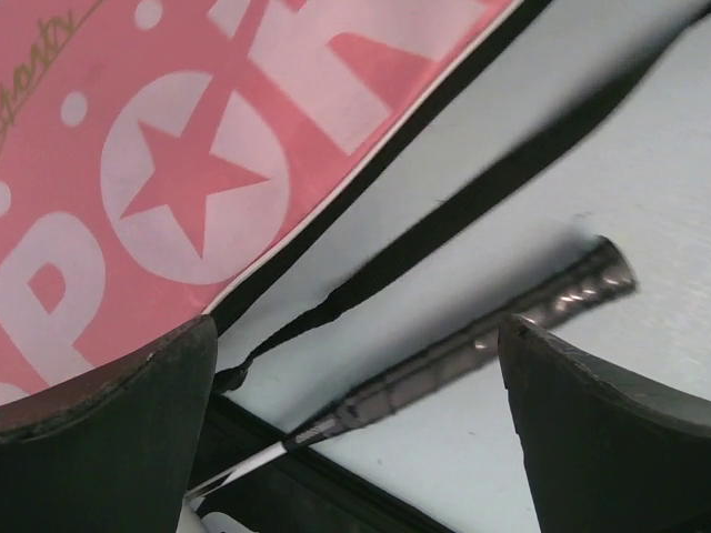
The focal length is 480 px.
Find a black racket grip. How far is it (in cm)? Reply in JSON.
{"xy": [597, 280], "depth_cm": 21.9}
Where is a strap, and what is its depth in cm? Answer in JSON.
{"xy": [534, 154], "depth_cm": 24.2}
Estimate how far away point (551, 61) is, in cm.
23.6
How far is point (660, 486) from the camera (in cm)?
6.9
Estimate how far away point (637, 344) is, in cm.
24.1
